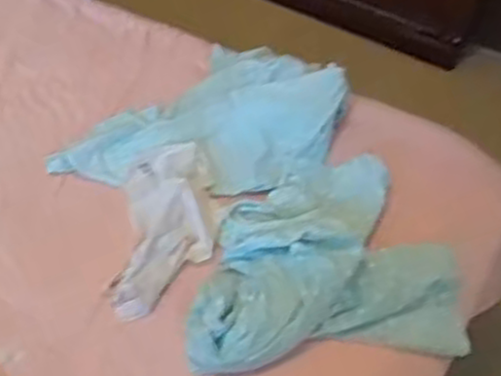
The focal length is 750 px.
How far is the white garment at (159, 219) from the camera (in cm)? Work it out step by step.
Edges: (173, 144), (147, 314)
Physical size ≈ 24.7 cm
Apparent size = √((173 - 147)² + (314 - 144)²) = 172 px
Depth = focal length · physical size / apparent size = 750 · 24.7 / 172 = 107.7 cm
